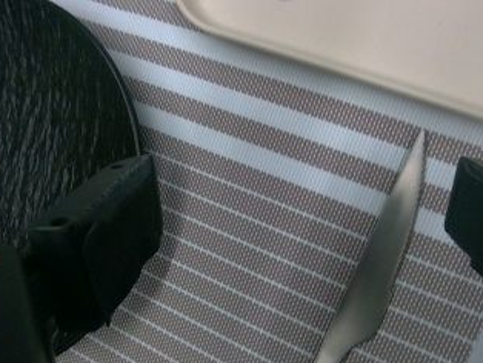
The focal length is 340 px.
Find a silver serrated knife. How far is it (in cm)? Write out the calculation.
Pixel: (356, 323)
Edges: (366, 248), (400, 264)
Size in the image = sqrt((400 - 366)^2 + (264 - 248)^2) = 38 px
Physical size ≈ 1.7 cm
Depth = focal length * physical size / size in the image = 340 * 1.7 / 38 = 15.2 cm
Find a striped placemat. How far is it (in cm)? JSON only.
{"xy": [279, 140], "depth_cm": 16.9}
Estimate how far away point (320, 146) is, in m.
0.164
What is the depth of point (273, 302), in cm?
17.1
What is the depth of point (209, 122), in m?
0.177
